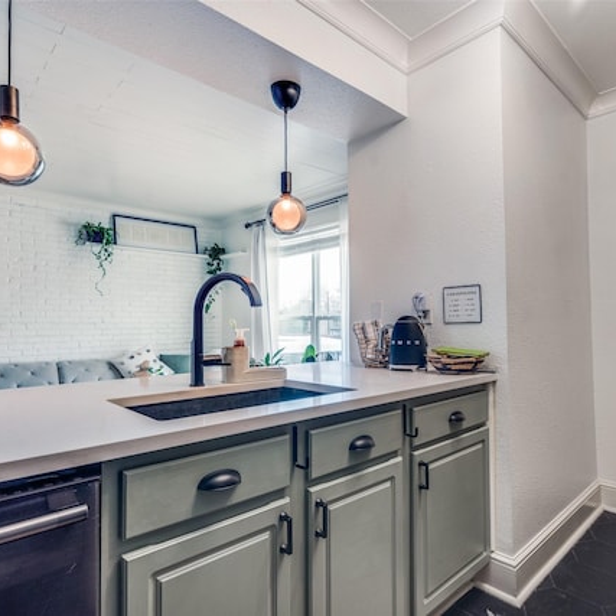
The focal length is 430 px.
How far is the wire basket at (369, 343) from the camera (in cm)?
219.7
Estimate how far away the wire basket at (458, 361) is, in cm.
177.9
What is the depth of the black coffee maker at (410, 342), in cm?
195.3
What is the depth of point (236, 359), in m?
1.55
